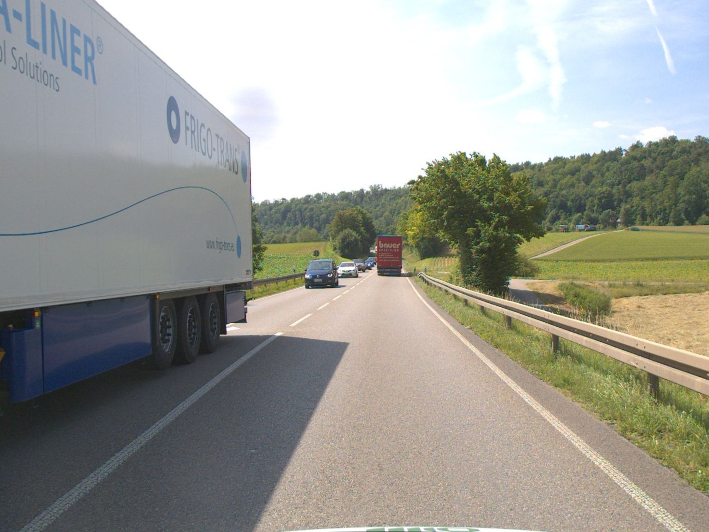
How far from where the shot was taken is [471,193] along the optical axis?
44316mm

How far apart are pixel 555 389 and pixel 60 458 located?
5.65 meters

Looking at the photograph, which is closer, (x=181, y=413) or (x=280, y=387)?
(x=181, y=413)

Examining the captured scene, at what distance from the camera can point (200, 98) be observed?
1150cm

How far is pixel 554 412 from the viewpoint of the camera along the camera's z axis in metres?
7.38

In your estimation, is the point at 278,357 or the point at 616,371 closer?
the point at 616,371

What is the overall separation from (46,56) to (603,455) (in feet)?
18.5

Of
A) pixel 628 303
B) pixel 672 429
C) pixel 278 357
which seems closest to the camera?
pixel 672 429

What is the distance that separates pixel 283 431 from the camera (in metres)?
6.63

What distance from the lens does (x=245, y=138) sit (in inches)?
586

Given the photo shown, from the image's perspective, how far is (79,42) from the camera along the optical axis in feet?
22.7

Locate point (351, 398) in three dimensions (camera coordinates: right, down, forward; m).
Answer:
(-0.04, 1.43, 8.15)

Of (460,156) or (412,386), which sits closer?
(412,386)

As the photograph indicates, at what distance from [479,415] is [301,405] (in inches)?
74.0

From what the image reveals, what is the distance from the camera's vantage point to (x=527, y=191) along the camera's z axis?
44996 mm

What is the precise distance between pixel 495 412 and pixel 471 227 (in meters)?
36.2

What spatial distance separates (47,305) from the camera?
6188 millimetres

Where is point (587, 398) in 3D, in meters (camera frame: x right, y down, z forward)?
(2.65, 1.43, 8.04)

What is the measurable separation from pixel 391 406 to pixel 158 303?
138 inches

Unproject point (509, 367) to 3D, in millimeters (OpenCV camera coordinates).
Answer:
(2308, 1438, 10562)

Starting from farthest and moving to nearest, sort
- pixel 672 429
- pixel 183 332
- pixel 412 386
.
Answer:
pixel 183 332 > pixel 412 386 > pixel 672 429

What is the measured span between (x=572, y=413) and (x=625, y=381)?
1106 mm

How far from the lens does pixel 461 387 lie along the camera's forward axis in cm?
872
